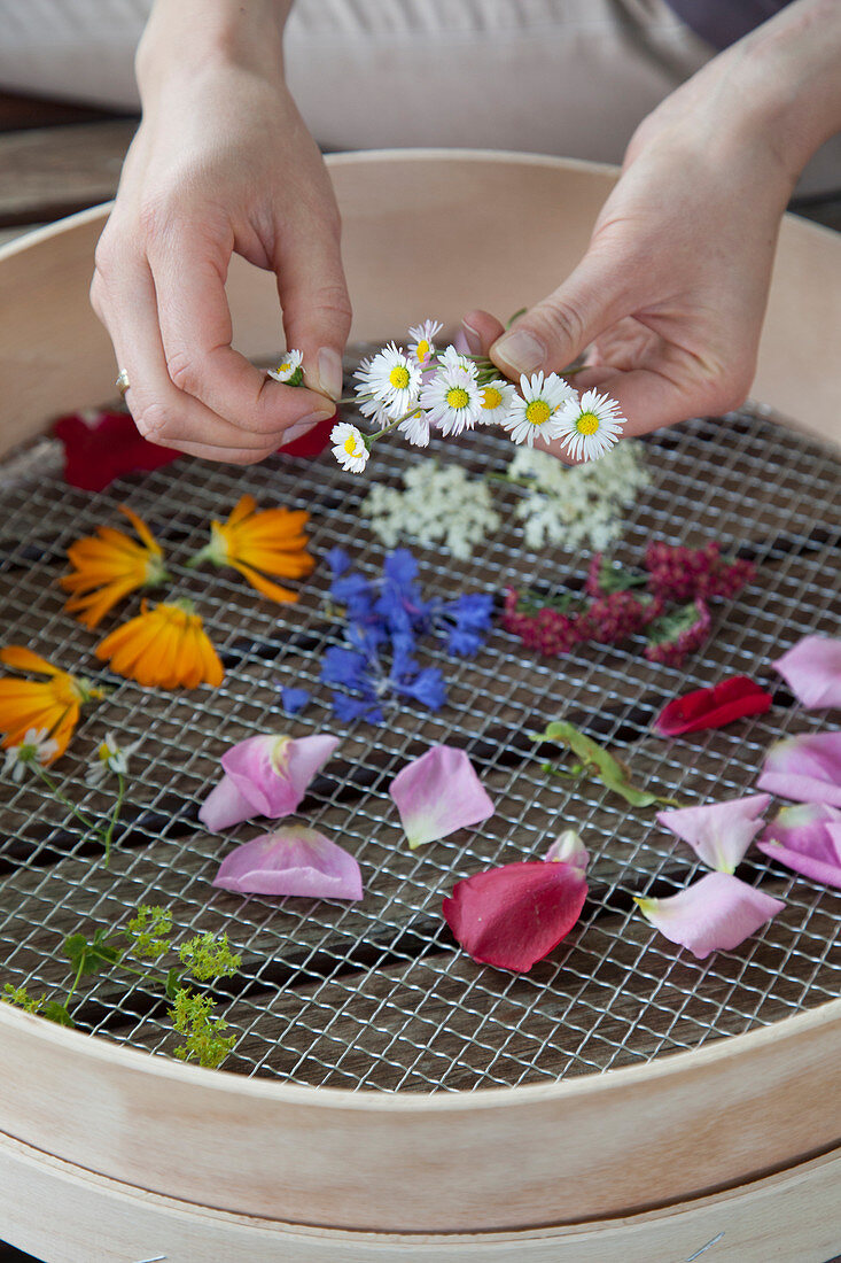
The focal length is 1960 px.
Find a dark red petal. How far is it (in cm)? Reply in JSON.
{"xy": [515, 912], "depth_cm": 60.4}
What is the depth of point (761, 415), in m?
0.805
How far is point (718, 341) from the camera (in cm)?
66.2
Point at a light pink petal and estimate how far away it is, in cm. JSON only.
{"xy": [711, 913], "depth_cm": 60.8}
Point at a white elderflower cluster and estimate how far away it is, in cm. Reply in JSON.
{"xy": [576, 496], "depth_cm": 75.6}
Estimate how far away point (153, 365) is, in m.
0.615
